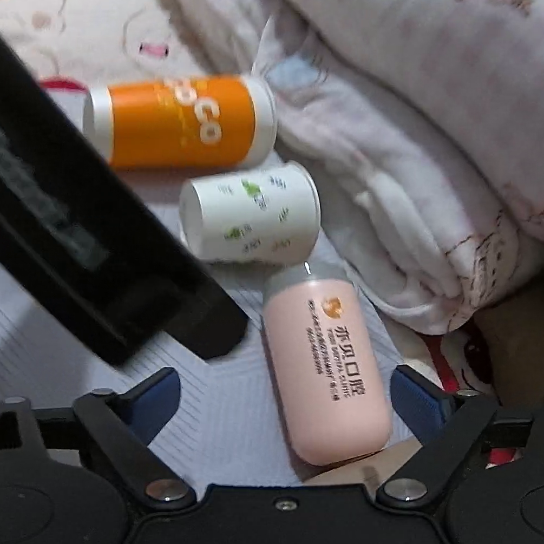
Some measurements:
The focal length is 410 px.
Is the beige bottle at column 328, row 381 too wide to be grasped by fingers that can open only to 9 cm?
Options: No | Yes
No
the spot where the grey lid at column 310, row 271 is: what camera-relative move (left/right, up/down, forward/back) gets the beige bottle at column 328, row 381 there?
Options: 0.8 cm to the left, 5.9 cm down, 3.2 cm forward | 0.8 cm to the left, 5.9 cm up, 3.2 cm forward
0.8 cm to the left, 5.9 cm up, 3.2 cm forward
